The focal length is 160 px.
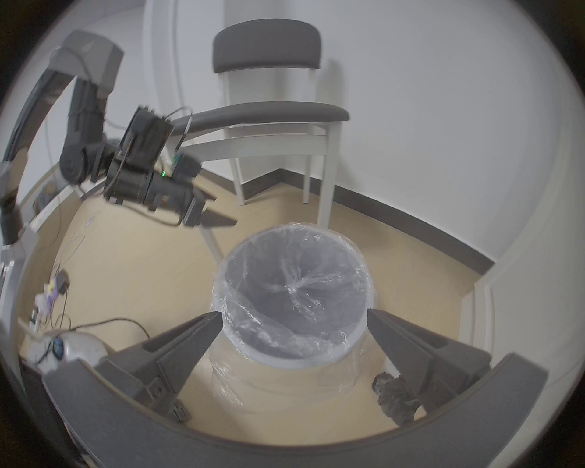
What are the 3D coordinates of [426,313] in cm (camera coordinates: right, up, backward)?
(41.9, -24.6, -36.8)

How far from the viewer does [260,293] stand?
0.889ft

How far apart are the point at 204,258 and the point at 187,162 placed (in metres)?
0.429

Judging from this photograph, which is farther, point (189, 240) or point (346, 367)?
point (189, 240)

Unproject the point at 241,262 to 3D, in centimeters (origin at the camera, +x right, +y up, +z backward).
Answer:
(-8.4, -4.5, -24.9)

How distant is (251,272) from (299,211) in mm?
525

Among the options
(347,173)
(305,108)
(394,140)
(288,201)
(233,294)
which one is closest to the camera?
(233,294)

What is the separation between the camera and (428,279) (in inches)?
17.95

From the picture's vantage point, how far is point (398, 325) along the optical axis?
63 millimetres

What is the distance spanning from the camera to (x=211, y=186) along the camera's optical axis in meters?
0.976

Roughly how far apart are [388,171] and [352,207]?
0.252 meters

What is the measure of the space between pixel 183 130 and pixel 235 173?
0.502m

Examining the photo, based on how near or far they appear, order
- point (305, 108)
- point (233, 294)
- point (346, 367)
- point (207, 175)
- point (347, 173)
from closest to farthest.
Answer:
point (233, 294), point (305, 108), point (346, 367), point (347, 173), point (207, 175)

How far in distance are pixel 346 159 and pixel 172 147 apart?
0.647 meters

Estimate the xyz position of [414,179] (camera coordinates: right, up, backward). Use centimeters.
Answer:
(47.3, 21.5, -49.8)

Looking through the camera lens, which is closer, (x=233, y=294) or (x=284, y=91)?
(x=233, y=294)

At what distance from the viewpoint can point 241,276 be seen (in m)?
0.241

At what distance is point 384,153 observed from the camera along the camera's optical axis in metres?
0.526

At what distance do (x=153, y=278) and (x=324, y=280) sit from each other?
24.22 inches

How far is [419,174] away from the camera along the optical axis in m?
0.476

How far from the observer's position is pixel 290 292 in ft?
0.953

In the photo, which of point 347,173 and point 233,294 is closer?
point 233,294

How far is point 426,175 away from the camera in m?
0.459
